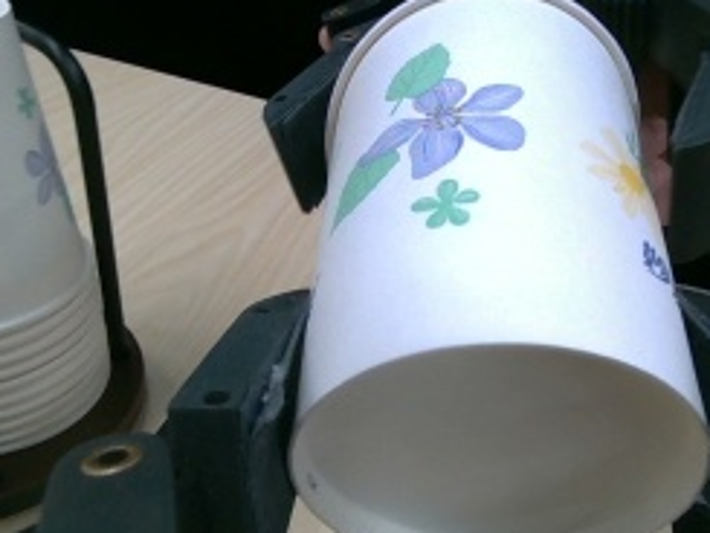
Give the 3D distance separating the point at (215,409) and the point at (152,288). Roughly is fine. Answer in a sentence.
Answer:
They're about 263 mm apart.
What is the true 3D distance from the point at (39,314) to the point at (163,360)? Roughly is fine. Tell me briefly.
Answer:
Roughly 83 mm in a straight line.
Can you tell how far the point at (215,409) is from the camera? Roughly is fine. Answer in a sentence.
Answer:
I'd say 66 mm.
